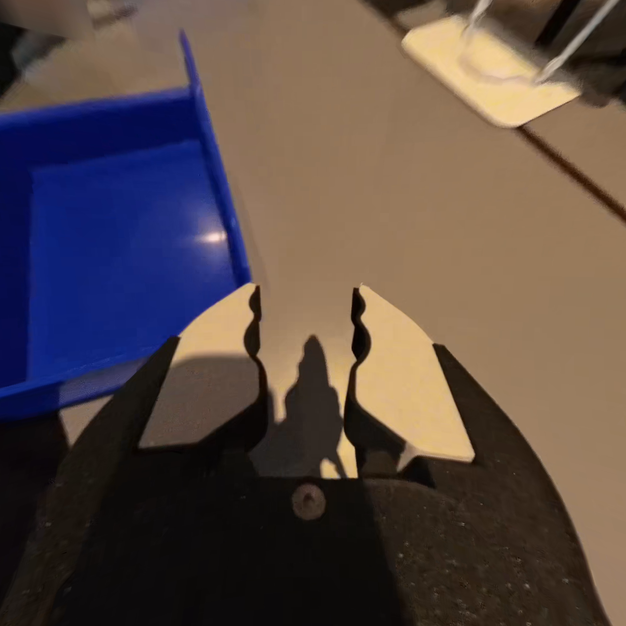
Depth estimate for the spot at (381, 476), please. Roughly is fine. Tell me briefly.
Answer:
The estimated depth of the spot at (381, 476) from the camera is 2 in.
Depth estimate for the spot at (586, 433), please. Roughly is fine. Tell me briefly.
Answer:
The estimated depth of the spot at (586, 433) from the camera is 10 in.
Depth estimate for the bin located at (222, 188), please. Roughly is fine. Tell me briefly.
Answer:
The estimated depth of the bin located at (222, 188) from the camera is 8 in.
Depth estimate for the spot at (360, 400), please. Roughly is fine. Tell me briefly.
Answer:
The estimated depth of the spot at (360, 400) from the camera is 3 in.
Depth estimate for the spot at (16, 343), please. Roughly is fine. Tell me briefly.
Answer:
The estimated depth of the spot at (16, 343) from the camera is 9 in.
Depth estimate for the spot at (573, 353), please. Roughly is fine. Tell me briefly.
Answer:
The estimated depth of the spot at (573, 353) from the camera is 11 in.
